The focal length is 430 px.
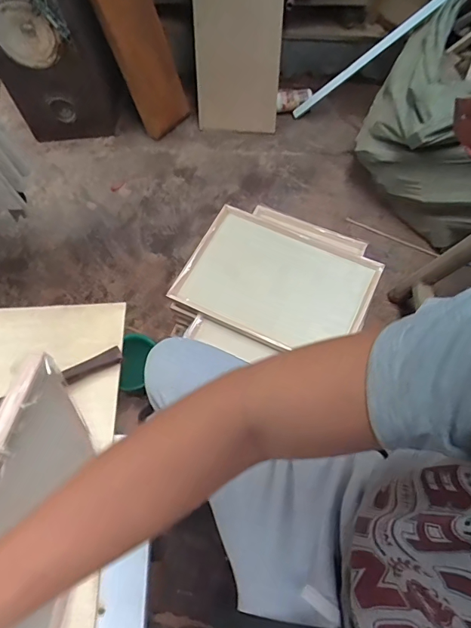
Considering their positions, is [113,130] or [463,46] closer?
[463,46]

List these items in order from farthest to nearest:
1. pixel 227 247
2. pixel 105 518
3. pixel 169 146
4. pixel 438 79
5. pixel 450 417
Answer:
pixel 169 146, pixel 438 79, pixel 227 247, pixel 105 518, pixel 450 417

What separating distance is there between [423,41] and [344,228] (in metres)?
0.646

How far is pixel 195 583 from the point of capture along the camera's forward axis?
102.8 cm

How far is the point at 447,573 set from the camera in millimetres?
331

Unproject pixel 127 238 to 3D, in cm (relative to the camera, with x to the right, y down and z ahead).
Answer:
(-38.1, -26.6, 151.8)

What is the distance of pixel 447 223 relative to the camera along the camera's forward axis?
1.402m

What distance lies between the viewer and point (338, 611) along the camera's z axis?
1.517 feet

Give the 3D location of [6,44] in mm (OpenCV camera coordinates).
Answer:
(-755, -886, 1412)

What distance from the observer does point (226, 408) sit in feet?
1.005

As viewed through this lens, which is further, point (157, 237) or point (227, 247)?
point (157, 237)

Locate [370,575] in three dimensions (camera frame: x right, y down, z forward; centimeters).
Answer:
(13.0, 25.0, 41.0)

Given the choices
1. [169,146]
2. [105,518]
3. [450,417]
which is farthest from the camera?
[169,146]

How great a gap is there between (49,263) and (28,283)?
0.309 feet

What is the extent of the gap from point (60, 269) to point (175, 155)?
0.635 m

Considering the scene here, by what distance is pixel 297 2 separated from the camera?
1664 mm

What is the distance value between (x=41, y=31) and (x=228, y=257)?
104.2 centimetres

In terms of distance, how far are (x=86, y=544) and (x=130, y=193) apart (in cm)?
147.4

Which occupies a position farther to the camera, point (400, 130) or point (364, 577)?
point (400, 130)

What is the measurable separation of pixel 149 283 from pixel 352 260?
65.6cm

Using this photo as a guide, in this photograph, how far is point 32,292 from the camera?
4.694 ft

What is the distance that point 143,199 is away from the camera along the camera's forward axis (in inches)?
62.46

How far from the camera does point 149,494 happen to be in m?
0.297
